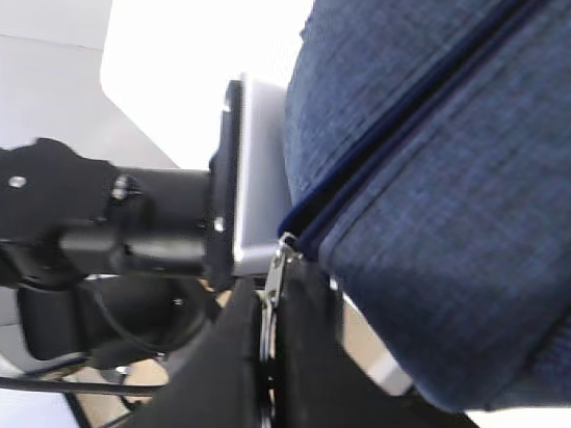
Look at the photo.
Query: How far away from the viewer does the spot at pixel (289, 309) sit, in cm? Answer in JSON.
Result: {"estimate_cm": 10.0}
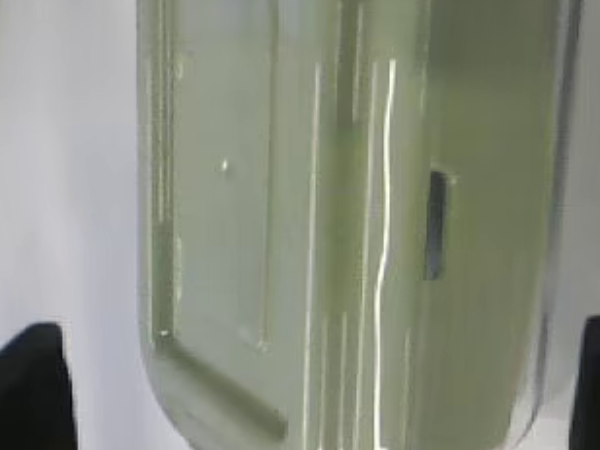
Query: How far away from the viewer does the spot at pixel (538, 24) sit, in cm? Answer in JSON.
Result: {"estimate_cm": 15.7}
